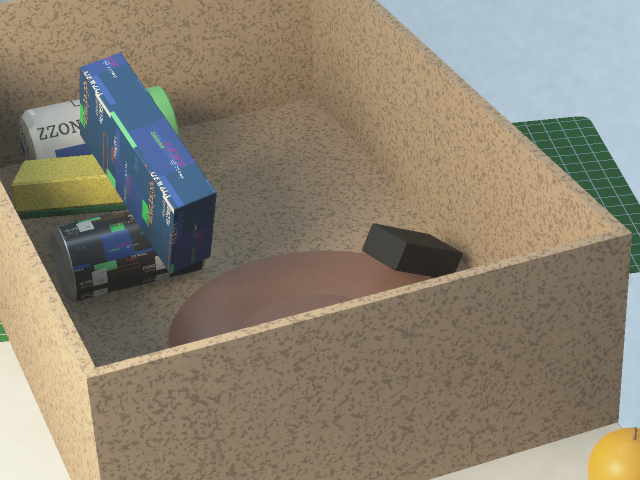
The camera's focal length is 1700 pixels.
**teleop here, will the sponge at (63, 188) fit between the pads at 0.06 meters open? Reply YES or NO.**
NO

